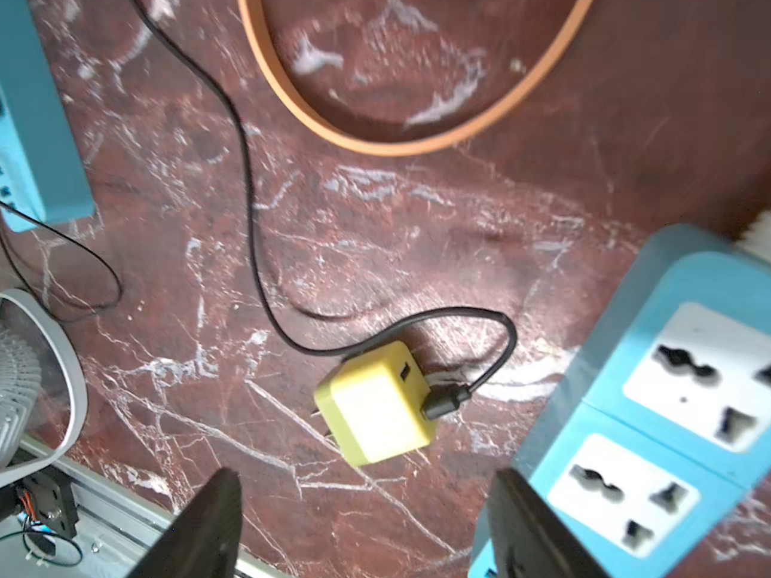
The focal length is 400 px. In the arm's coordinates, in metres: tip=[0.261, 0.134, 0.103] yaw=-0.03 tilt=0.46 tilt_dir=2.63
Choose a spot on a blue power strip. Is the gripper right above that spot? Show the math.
Blue power strip: pixel (694, 397)
Where the gripper would land: (454, 330)
Error right in the image ≈ 0.078 m
Error up in the image ≈ 0.007 m, after correcting for the viewing angle (in raw pixels, the point is below the landing spot)
Image right, in the arm's axes = (cos(yaw), sin(yaw)) = (cos(-0.03), sin(-0.03)) = (1.000, -0.030)
Image up, in the arm's axes = (-sin(yaw), cos(yaw)) = (0.030, 1.000)
Move = error right × image right + error up × image up = 0.078 × (1.000, -0.030) + 0.007 × (0.030, 1.000) = (0.078, 0.005) m
New position = tip + move = (0.261, 0.134) + (0.078, 0.005) = (0.339, 0.139) m
Distance to move = √(0.078² + 0.005²) = 0.078 m
Lined up (within 0.02 m)? 0.078 ≥ 0.02, so no
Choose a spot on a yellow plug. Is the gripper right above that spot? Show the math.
Yellow plug: pixel (377, 403)
Where the gripper would land: (454, 330)
Error right in the image ≈ -0.026 m
Error up in the image ≈ -0.027 m
Image right, in the arm's axes = (cos(yaw), sin(yaw)) = (cos(-0.03), sin(-0.03)) = (1.000, -0.030)
Image up, in the arm's axes = (-sin(yaw), cos(yaw)) = (0.030, 1.000)
Move = error right × image right + error up × image up = -0.026 × (1.000, -0.030) + (-0.027) × (0.030, 1.000) = (-0.027, -0.026) m
New position = tip + move = (0.261, 0.134) + (-0.027, -0.026) = (0.234, 0.108) m
Distance to move = √((-0.027)² + (-0.026)²) = 0.037 m
Lined up (within 0.02 m)? 0.037 ≥ 0.02, so no
